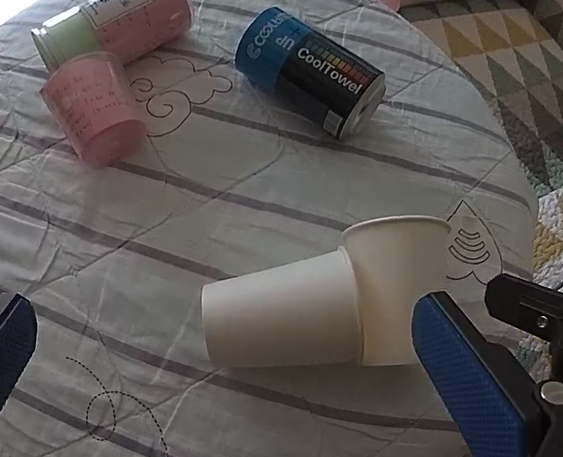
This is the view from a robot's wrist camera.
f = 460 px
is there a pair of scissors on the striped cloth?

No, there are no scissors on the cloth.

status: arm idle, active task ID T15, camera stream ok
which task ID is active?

T15

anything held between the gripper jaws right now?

No, the jaws are open and not holding anything.

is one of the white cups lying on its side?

Yes, one white cup is on its side.

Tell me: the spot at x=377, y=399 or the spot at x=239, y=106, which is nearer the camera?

spot at x=377, y=399

